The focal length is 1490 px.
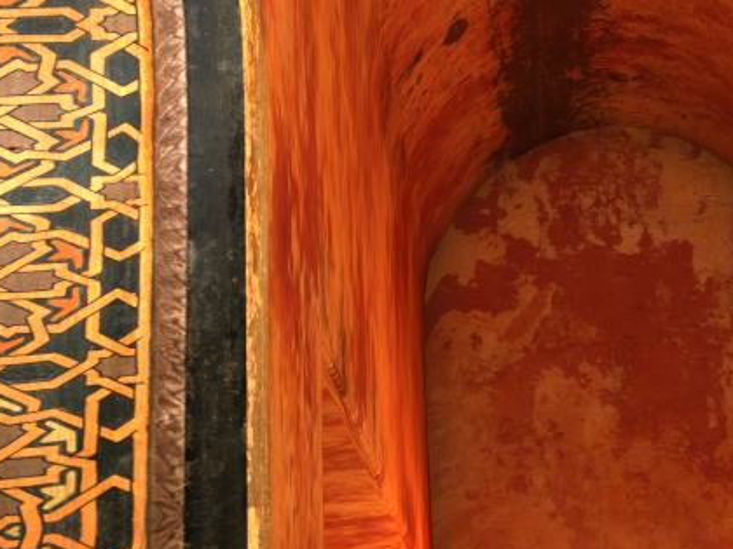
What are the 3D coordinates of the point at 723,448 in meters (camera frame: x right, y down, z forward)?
(1.75, 0.89, 7.57)

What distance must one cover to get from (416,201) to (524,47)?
89 centimetres

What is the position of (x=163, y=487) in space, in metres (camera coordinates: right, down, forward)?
(-0.37, 0.42, 3.26)

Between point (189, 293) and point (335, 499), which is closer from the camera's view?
point (189, 293)

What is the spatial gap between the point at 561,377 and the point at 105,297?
4658 millimetres

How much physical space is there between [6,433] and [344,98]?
2108 mm

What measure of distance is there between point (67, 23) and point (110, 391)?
32.9 inches

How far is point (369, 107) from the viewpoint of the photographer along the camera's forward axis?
5.89 meters

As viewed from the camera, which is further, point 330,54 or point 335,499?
point 335,499

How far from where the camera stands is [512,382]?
7855 millimetres

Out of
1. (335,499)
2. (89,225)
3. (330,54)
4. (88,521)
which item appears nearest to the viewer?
(88,521)

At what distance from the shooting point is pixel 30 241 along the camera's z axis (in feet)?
11.5

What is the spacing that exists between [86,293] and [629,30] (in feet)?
15.0

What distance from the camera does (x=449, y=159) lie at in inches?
302

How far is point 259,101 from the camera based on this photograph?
358 centimetres

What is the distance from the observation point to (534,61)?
24.8ft

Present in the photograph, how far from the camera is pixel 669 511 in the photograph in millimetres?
7486

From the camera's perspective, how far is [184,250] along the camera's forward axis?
3456mm

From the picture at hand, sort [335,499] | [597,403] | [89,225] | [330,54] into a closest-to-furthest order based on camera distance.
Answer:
[89,225] < [330,54] < [335,499] < [597,403]

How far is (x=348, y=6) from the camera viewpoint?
5.39 meters

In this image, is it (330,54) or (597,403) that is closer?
(330,54)

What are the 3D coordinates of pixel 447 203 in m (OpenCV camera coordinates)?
(0.39, -0.37, 8.00)

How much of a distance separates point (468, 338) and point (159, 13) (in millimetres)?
4520
